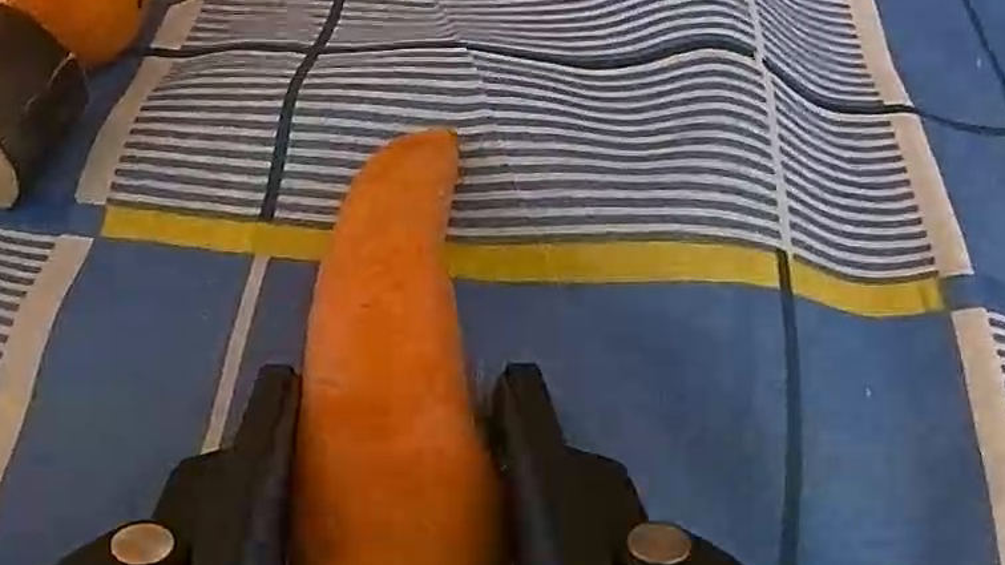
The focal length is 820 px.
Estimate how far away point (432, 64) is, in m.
0.167
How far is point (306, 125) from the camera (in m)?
0.160
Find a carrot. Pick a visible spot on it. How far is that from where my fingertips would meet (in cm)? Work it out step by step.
Where the fingertips would meet: at (404, 394), depth ≈ 12.9 cm
Carrot: at (396, 414), depth ≈ 9.8 cm
Forward = object depth − fingertip depth = 9.8 − 12.9 = -3.1 cm
Right of the fingertips ≈ -0.1 cm
Down from the fingertips ≈ -0.6 cm
Straight-line distance = √(forward² + right² + down²) = √((-3.1)² + (-0.1)² + (-0.6)²) = 3.2 cm
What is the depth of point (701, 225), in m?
0.133
